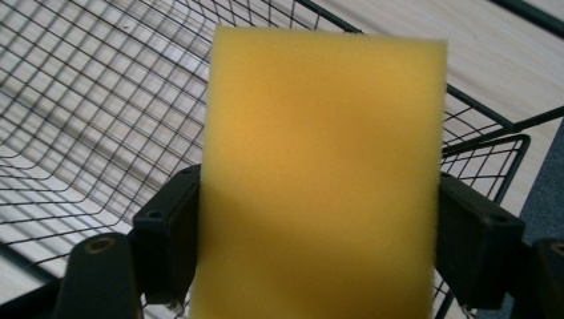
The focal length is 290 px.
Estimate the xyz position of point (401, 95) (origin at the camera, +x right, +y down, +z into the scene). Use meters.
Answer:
(0.033, -0.018, 0.080)

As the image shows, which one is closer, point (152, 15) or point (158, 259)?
point (158, 259)

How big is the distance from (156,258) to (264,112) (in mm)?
45

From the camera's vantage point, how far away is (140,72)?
19.5 centimetres

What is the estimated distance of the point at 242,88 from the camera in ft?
0.261

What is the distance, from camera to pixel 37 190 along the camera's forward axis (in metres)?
0.182

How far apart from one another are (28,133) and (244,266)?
0.196 meters

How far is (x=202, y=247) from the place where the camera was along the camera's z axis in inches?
3.19

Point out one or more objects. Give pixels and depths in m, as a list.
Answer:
- sponge (318, 178): 0.079 m
- basket (100, 99): 0.192 m

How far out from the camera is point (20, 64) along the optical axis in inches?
7.64

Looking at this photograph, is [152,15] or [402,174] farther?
[152,15]

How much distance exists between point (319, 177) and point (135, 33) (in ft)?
0.612

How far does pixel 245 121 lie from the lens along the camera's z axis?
0.261 feet

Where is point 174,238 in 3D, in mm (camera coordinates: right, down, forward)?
(-25, 19, 67)

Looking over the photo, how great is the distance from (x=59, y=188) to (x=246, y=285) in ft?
0.560

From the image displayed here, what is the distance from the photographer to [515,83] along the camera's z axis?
0.194 meters

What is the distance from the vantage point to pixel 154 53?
19.6 cm
